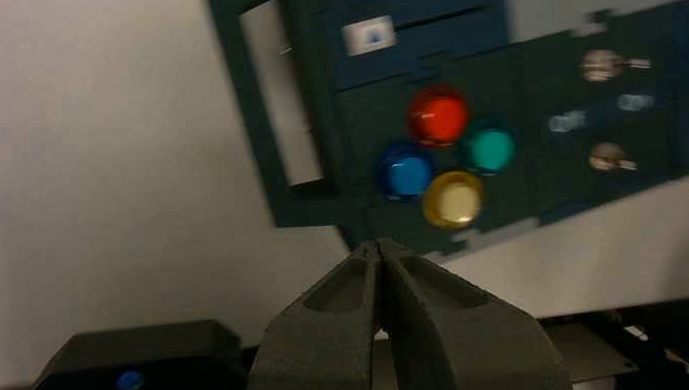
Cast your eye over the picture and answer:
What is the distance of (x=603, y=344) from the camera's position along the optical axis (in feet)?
1.921

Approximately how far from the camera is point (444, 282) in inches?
4.06

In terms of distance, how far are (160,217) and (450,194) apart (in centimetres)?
19.5

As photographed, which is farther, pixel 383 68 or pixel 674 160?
pixel 674 160

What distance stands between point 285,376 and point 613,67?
0.852ft

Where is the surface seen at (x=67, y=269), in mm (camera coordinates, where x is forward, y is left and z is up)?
(305, 188, -51)

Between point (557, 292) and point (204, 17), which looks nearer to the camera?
point (204, 17)

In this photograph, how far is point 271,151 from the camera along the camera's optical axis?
223 mm

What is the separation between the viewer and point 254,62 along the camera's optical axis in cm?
21.0

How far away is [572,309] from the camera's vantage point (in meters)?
0.405

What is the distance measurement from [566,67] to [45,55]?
30.7 centimetres

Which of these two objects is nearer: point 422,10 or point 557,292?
point 422,10

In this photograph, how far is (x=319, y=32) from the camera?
210 mm

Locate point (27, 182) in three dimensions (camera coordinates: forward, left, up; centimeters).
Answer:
(28.6, 20.3, 0.8)

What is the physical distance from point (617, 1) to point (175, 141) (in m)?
0.277

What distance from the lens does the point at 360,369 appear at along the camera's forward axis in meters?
0.071

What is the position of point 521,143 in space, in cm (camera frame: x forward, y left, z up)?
(25.0, -10.0, 2.9)

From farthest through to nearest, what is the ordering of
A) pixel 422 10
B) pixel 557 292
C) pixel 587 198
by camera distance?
1. pixel 557 292
2. pixel 587 198
3. pixel 422 10

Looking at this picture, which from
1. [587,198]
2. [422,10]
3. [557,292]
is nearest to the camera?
[422,10]

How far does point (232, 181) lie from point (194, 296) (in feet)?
0.367

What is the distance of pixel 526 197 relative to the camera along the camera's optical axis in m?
0.261

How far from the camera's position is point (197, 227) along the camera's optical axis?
314mm

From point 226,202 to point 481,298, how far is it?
0.247 m
